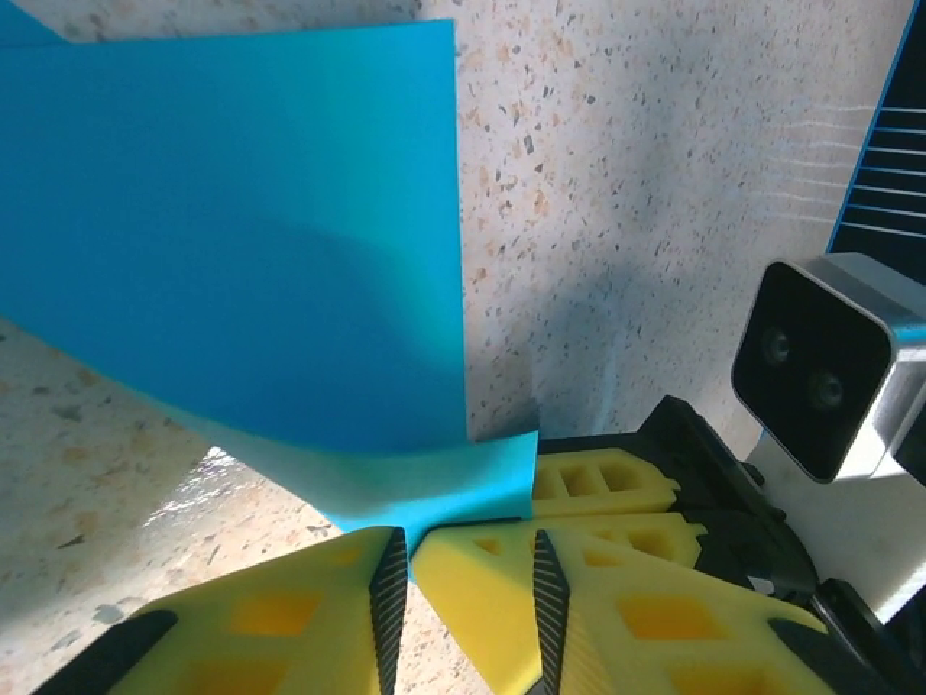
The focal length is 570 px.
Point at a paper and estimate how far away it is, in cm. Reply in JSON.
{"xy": [229, 209], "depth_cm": 8.2}
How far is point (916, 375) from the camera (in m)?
0.108
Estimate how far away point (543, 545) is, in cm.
8.3
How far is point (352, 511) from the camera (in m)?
0.119
